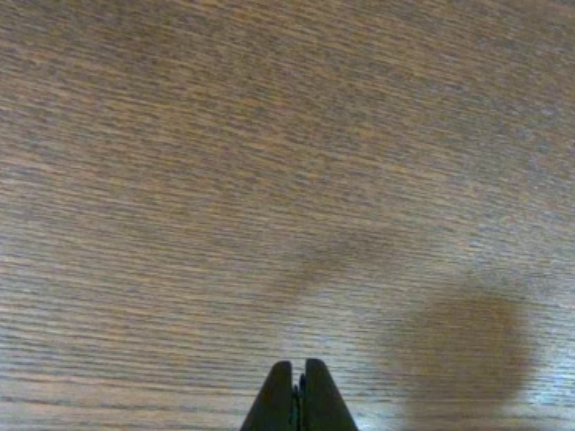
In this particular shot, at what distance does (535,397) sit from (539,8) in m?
0.14

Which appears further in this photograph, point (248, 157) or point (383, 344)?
point (383, 344)

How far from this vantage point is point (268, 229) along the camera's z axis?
15.5 cm

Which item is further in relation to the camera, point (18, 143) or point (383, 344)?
point (383, 344)

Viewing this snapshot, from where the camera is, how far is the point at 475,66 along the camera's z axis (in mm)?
150

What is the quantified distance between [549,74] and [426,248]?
0.217ft

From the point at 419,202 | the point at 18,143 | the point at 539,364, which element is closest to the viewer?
the point at 18,143

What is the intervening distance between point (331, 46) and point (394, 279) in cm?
7.6

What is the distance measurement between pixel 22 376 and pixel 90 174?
0.219 ft

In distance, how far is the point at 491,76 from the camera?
0.498ft

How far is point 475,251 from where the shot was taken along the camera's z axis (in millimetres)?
167

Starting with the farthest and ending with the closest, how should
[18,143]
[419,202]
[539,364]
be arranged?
[539,364], [419,202], [18,143]

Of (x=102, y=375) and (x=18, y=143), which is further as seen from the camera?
(x=102, y=375)

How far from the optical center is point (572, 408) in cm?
19.1

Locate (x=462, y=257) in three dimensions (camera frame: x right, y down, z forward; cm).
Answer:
(5.8, 1.4, 16.7)

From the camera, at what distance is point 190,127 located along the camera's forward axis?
144 mm

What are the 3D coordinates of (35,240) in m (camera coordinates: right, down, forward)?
(-0.071, 0.007, 0.146)

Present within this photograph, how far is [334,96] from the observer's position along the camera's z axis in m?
0.15

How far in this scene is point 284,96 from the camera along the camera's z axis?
0.14 meters

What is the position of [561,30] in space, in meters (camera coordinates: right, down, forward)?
(0.084, -0.057, 0.151)

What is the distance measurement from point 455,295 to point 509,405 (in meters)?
0.05

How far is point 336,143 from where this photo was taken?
5.93 inches

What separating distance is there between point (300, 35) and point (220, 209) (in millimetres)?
55
